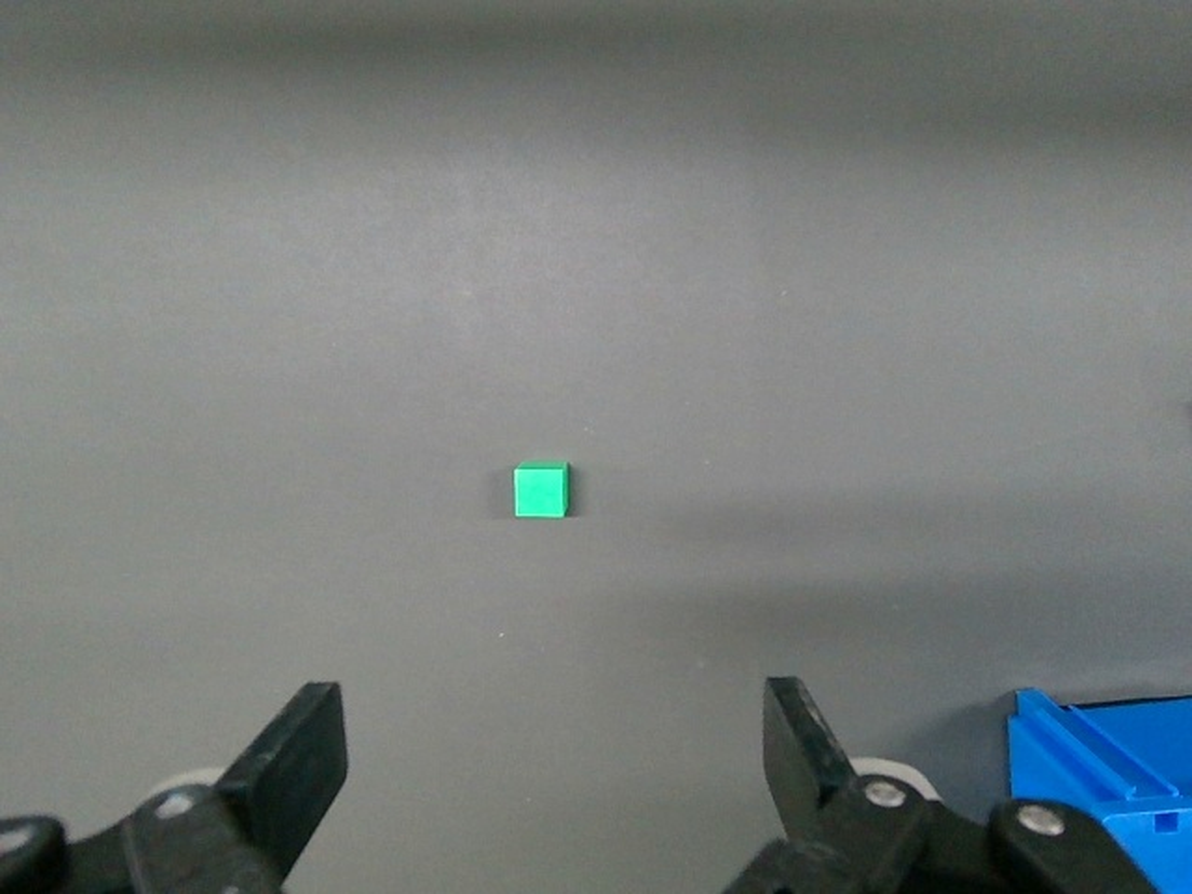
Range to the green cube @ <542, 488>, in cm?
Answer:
Roughly 53.2 centimetres.
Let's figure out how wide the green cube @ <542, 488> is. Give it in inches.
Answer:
Looks like 1.7 inches.
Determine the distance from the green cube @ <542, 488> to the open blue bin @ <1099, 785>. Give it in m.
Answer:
Roughly 0.410 metres.
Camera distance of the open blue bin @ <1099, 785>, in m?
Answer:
0.452 metres, roughly.
